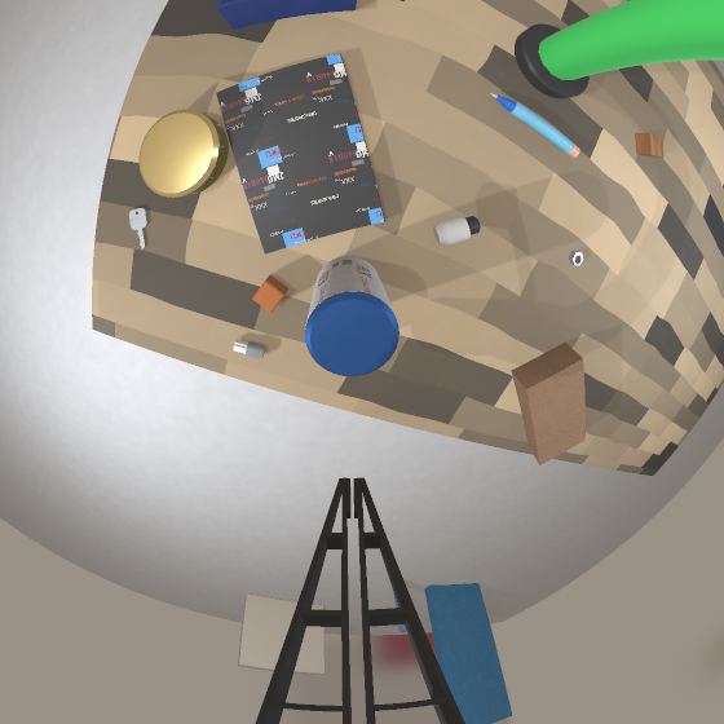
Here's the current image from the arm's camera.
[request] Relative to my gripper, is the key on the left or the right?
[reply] left
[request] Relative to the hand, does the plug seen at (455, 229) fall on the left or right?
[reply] right
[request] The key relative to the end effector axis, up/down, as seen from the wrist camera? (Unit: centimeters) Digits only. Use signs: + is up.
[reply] 10.2
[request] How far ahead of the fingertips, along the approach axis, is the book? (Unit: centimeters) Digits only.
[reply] 22.3
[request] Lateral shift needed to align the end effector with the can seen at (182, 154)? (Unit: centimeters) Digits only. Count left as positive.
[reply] 14.6
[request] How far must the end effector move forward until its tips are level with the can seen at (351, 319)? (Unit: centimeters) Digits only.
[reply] 11.8
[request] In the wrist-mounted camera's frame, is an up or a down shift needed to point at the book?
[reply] up
